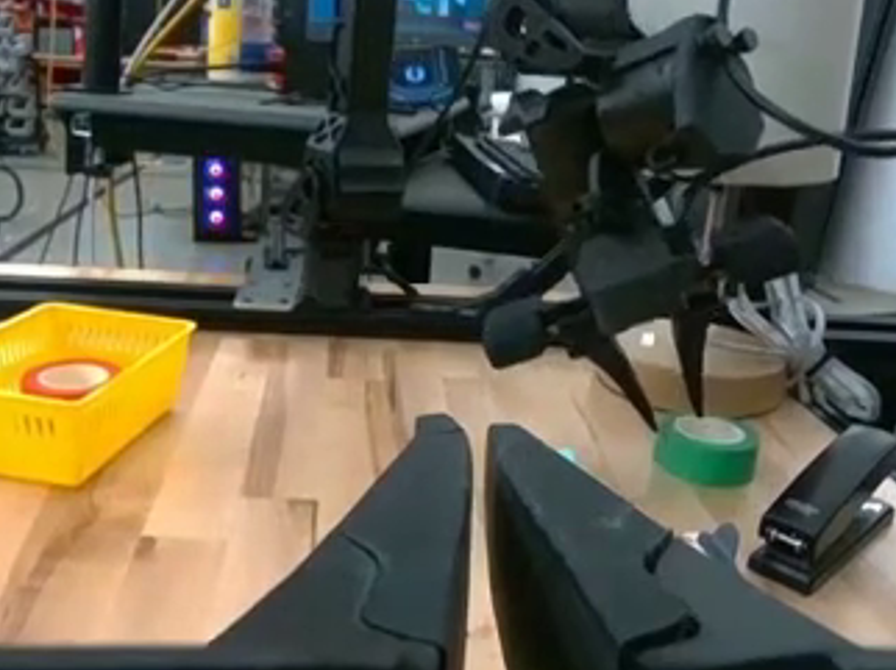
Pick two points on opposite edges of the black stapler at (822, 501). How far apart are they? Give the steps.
Real size ~ 4.6 cm
Edges: (799, 478), (864, 543)
Size in the image = sqrt((864 - 799)**2 + (543 - 478)**2) = 92 px
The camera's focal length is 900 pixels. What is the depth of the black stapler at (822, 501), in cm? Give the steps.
Depth = focal length * real size / size in the image = 900 * 4.6 / 92 = 45.0 cm
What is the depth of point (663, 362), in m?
0.612
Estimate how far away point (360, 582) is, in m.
0.067
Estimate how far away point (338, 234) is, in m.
0.749
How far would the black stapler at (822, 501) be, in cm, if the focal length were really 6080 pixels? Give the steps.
Depth = focal length * real size / size in the image = 6080 * 4.6 / 92 = 304.0 cm
